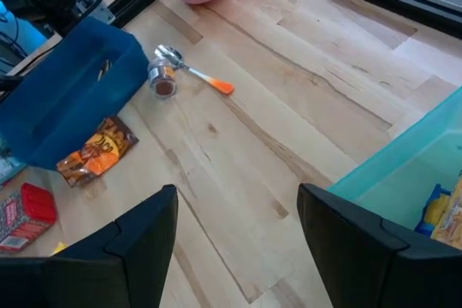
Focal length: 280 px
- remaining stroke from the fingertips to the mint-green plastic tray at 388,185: 5.7 in
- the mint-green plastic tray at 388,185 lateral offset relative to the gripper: 6.1 in right
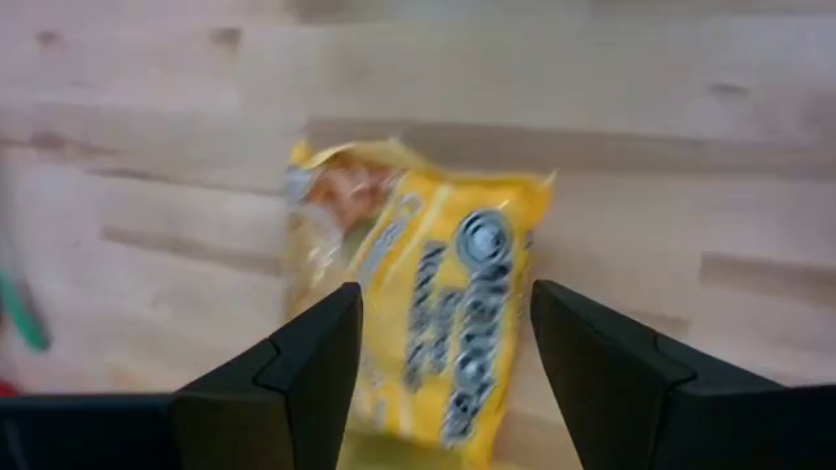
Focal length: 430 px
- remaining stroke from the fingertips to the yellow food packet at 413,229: 2.3 in
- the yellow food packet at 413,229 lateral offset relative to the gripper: 0.5 in left
